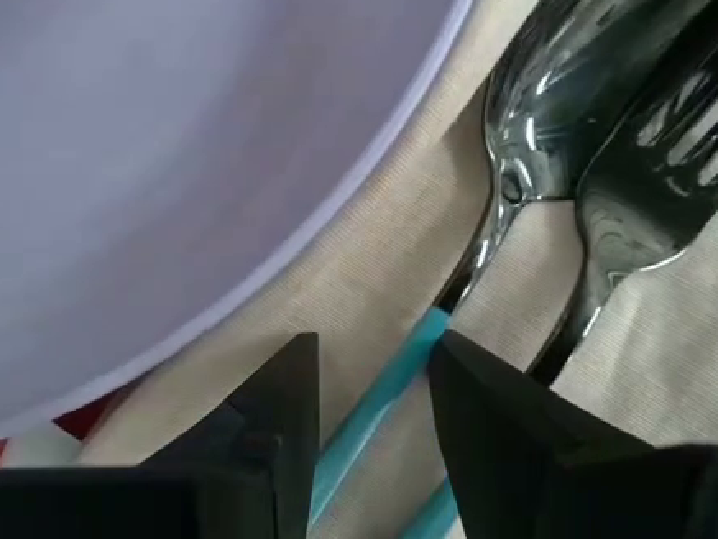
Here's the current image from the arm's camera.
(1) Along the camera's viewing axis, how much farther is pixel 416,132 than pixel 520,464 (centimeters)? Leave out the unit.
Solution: 4.2
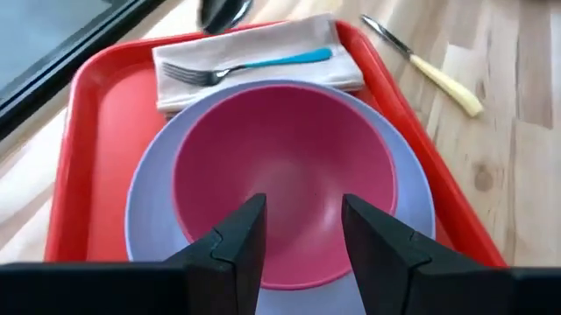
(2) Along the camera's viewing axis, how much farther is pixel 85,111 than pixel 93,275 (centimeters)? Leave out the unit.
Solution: 26.7
